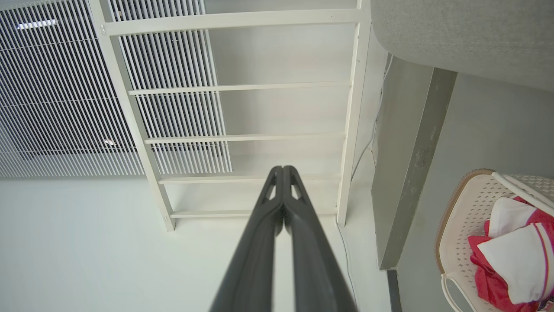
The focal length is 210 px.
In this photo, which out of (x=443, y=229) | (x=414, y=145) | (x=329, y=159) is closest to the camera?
(x=443, y=229)

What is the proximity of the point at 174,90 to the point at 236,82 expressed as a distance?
30.4cm

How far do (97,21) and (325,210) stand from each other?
3.835 ft

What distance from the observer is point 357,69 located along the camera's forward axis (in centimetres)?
73.5

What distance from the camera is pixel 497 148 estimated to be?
0.476 metres

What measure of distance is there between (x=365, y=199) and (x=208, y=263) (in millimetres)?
846

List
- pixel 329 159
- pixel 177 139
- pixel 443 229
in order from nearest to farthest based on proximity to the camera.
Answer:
1. pixel 443 229
2. pixel 177 139
3. pixel 329 159

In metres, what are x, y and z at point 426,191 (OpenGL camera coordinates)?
(0.531, -0.137, -0.747)

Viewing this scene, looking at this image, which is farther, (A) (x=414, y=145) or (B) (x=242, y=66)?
(B) (x=242, y=66)

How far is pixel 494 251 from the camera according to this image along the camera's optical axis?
0.407m

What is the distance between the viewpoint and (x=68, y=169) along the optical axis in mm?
1188

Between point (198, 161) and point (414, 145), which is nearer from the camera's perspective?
point (414, 145)

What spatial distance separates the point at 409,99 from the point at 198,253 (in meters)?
1.129

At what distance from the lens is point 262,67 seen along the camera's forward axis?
38.59 inches

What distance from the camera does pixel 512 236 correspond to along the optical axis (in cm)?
38.0

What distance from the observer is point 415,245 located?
2.712 ft

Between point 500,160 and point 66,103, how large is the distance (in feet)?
5.450

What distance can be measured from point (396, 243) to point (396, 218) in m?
0.149

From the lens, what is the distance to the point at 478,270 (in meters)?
0.443

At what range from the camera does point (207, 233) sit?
106.5 centimetres

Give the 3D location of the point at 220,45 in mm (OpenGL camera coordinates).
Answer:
(-255, 480, -940)

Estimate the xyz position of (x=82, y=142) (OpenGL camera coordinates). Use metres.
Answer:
(-1.056, 0.055, -1.098)

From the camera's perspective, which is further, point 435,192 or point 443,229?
point 435,192
